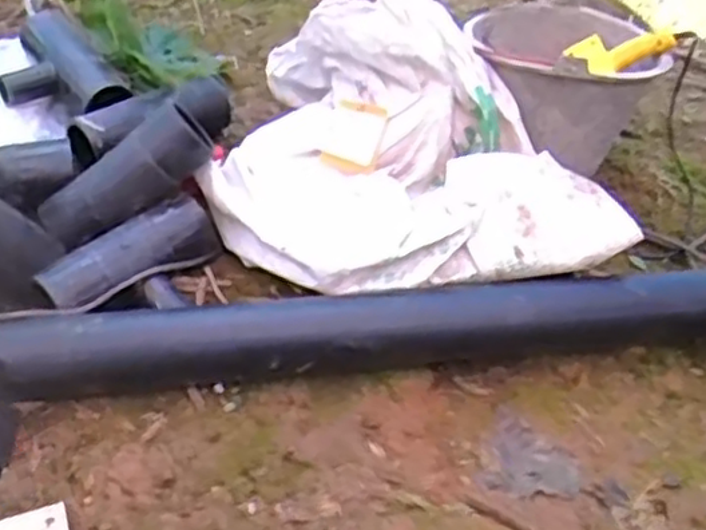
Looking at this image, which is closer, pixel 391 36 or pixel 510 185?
pixel 510 185

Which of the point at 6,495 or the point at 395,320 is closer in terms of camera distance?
the point at 6,495

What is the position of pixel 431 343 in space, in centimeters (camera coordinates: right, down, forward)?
(9.6, 9.6, 103.6)

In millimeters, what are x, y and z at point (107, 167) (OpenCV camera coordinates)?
(-319, -126, 1098)

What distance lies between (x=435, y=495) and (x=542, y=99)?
0.602 m

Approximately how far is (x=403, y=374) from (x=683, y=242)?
544 millimetres

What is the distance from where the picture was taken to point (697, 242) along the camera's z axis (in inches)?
50.75

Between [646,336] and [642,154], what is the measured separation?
427 millimetres

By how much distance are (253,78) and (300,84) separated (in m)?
0.177

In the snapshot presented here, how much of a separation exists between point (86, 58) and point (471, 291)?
726mm

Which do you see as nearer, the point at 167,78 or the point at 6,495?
the point at 6,495

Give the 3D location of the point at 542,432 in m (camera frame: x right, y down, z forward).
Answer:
(0.224, 0.198, 0.998)

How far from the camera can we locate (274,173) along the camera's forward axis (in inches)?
45.15

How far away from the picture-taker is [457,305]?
41.21 inches

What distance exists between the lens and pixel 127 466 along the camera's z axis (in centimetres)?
90.8

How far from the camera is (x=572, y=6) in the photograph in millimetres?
1339

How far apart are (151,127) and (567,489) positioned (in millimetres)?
668

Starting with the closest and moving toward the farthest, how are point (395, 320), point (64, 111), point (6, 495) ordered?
point (6, 495)
point (395, 320)
point (64, 111)

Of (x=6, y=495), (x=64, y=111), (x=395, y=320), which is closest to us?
(x=6, y=495)

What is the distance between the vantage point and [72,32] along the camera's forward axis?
137.8 cm

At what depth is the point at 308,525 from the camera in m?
0.890

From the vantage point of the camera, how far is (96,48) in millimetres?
1394

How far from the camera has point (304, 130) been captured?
3.993 feet
